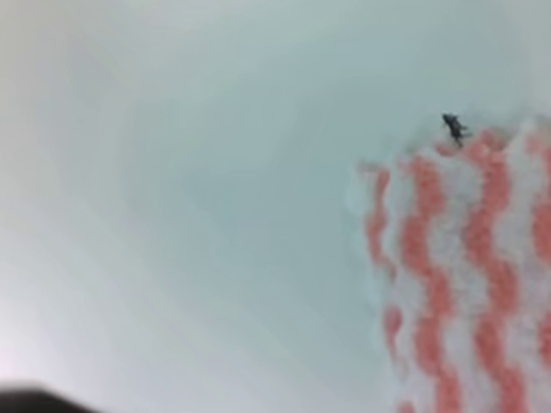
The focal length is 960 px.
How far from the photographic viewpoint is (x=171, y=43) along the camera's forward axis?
0.822 ft

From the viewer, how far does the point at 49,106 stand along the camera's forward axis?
270mm

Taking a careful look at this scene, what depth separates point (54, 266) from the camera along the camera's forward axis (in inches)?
10.46

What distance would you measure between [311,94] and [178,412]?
0.086 metres

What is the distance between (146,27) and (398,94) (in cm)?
7.5

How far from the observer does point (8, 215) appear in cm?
27.5

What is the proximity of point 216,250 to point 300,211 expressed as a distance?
0.083 feet

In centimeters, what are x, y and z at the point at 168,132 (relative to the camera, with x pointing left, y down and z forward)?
(2.7, -1.9, 24.9)

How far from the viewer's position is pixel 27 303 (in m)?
0.270

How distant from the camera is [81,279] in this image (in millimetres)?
261

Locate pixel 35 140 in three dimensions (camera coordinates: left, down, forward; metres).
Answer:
(0.066, -0.019, 0.272)

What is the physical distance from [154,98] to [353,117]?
0.058 m

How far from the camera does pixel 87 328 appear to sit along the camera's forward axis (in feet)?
0.848

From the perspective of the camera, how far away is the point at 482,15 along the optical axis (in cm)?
21.0

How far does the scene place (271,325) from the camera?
0.231 meters

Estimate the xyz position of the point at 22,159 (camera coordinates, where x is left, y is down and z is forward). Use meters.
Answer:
(0.070, -0.013, 0.274)

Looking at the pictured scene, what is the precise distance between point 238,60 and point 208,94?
0.038 ft

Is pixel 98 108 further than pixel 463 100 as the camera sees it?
Yes

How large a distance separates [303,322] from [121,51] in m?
0.089
